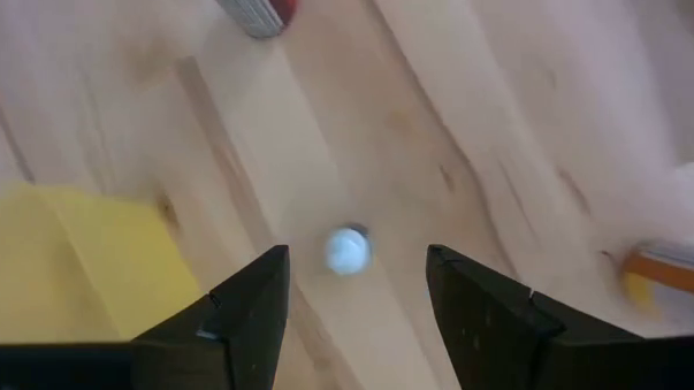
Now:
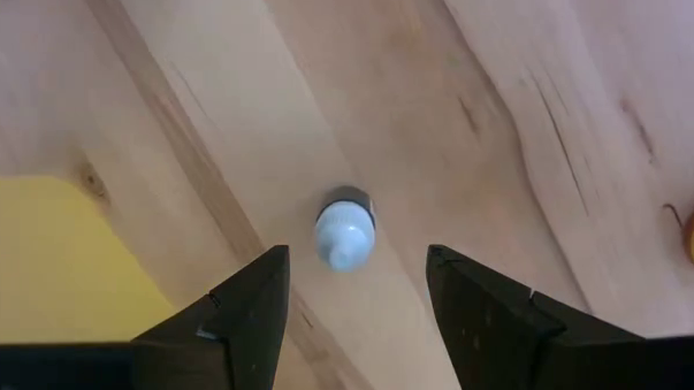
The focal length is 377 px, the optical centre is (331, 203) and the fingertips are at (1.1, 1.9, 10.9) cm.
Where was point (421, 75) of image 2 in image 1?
[411, 147]
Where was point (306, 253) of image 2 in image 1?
[318, 272]
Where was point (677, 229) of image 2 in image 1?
[614, 270]
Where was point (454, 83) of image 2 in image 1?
[435, 155]
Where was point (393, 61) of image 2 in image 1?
[390, 136]
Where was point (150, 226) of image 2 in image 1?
[204, 246]
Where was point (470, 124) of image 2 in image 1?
[447, 185]
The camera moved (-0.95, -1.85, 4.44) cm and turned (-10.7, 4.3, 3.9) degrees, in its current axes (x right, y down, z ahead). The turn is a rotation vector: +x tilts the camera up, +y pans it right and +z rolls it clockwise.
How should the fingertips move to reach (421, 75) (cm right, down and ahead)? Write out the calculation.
Match in image 1: (411, 147)
Lens distortion: small
Without the rotation = (411, 147) rotated by (10.7, -4.3, -3.9) degrees = (378, 69)
Parallax in x = 378 - 421 = -43 px
Pixels from centre = 378 - 331 = 47 px
Depth = (focal length × move right - pixels from centre × move ahead) / parallax = (377 × (-0.95) - 47 × 4.44) / (-43) = (-358.15 - 208.68) / (-43) = -566.83 / (-43) = 13.2 cm
Right of the camera = (x - centre x) × depth / focal length = (421 - 331) × 13.2 / 377 = 3.2 cm
Down from the camera = (y - centre y) × depth / focal length = (75 - 203) × 13.2 / 377 = -4.5 cm
From the fingertips = (right, down, depth) - fingertips = (3.2, -4.5, 13.2) - (1.1, 1.9, 10.9) = (2.1, -6.4, 2.3) cm
Between the fingers? no
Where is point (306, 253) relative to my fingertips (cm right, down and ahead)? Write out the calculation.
Match in image 1: (318, 272)
Lens distortion: small
Without the rotation = (318, 272) rotated by (10.7, -4.3, -3.9) degrees = (292, 203)
Parallax in y = 203 - 253 = -50 px
Pixels from centre = 203 - 203 = 0 px
Depth = (focal length × move down - pixels from centre × move ahead) / parallax = (377 × (-1.85) - 0 × 4.44) / (-50) = (-697.45 - 0) / (-50) = -697.45 / (-50) = 13.9 cm
Right of the camera = (x - centre x) × depth / focal length = (306 - 331) × 13.9 / 377 = -0.9 cm
Down from the camera = (y - centre y) × depth / focal length = (253 - 203) × 13.9 / 377 = 1.8 cm
From the fingertips = (right, down, depth) - fingertips = (-0.9, 1.8, 13.9) - (1.1, 1.9, 10.9) = (-2.0, -0.1, 3.0) cm
Between the fingers? no
